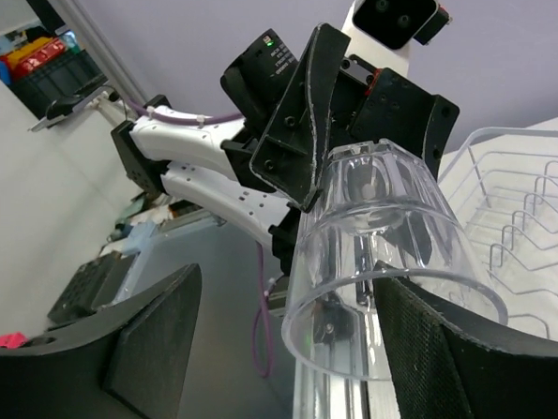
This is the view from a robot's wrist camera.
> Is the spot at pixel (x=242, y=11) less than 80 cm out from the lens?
yes
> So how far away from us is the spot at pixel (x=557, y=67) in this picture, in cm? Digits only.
60.7
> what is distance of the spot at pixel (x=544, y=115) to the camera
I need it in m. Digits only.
0.659
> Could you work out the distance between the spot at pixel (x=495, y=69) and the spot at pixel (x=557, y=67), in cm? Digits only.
9.9
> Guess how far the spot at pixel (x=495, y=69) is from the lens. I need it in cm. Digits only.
62.0
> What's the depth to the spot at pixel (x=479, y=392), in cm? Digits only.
6.8
